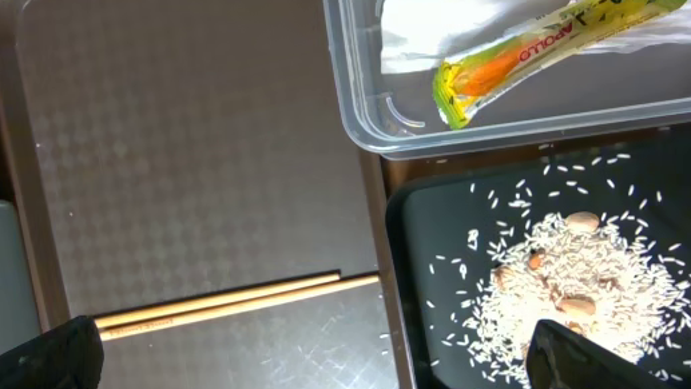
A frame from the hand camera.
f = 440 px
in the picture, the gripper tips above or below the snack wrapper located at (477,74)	below
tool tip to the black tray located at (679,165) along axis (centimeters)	17.1
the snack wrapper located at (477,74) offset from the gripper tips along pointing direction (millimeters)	194
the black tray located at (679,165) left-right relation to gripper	right
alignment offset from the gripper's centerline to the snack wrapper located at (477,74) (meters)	right: 0.099, then up: 0.032
